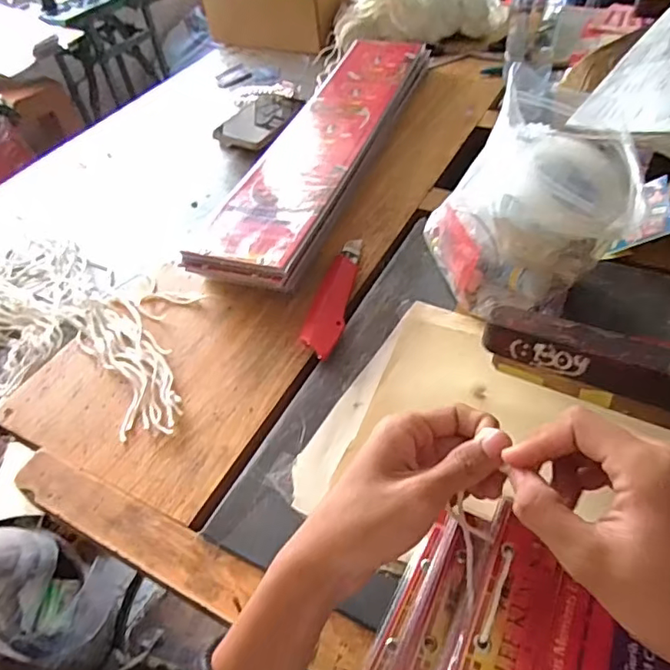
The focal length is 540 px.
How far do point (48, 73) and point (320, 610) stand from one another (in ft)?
8.017

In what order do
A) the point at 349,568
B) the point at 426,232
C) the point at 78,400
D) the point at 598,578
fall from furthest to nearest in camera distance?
the point at 426,232
the point at 78,400
the point at 349,568
the point at 598,578

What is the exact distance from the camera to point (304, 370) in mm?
463

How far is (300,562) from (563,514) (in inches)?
5.12

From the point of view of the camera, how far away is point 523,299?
447mm

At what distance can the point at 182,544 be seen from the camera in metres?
0.368

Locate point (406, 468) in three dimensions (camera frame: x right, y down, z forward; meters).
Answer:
(0.039, 0.073, 0.294)

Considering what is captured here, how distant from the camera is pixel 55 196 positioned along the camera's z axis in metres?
0.713

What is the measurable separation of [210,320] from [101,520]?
20.6cm

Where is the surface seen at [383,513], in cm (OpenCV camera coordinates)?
(2.5, 9.1, 27.6)

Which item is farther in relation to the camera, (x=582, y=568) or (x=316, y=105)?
(x=316, y=105)

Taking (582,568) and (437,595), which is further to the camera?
(437,595)

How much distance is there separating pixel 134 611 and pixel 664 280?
3.899 feet

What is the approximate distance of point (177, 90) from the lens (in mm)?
950

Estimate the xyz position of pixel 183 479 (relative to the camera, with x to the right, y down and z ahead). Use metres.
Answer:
(-0.113, 0.108, 0.402)

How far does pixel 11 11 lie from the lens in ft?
7.055

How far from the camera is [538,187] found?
1.397 feet

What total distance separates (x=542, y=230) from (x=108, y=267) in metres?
0.455

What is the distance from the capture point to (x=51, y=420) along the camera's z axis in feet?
1.477

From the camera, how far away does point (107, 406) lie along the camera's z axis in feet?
1.495

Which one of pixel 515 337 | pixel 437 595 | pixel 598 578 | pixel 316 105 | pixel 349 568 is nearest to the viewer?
pixel 598 578

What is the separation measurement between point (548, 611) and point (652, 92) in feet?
1.438

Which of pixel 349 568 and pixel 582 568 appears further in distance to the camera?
pixel 349 568
